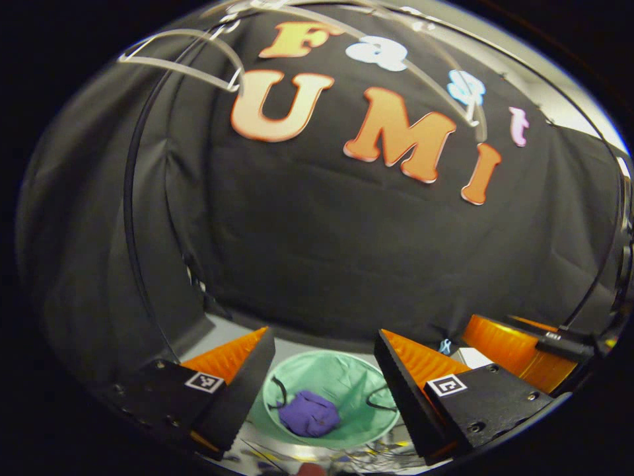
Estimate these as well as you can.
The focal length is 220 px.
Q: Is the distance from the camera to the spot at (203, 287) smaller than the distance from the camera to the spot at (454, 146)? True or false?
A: false
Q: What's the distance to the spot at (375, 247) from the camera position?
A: 717 millimeters
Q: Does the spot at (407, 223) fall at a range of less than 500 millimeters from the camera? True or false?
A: false
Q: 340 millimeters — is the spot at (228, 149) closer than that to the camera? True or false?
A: false
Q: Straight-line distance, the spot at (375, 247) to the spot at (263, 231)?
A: 398 millimeters
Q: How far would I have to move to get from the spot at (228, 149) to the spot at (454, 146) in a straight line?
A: 779 millimeters
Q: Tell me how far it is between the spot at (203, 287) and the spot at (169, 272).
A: 204 millimeters
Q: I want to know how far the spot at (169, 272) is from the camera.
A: 686 millimeters
